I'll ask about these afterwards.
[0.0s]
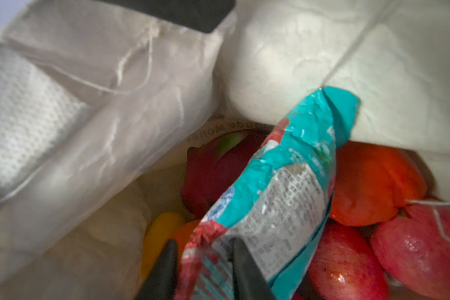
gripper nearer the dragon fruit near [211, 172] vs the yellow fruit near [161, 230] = The dragon fruit
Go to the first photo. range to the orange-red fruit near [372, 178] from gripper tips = 13.2 cm
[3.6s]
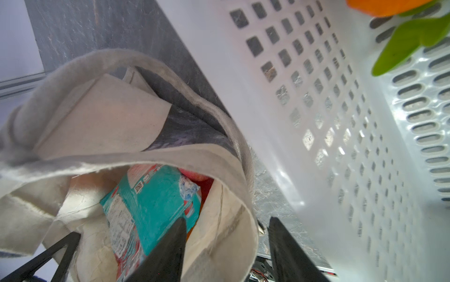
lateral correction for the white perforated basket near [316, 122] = Right
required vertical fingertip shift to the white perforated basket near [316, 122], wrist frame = Up: 5.9 cm
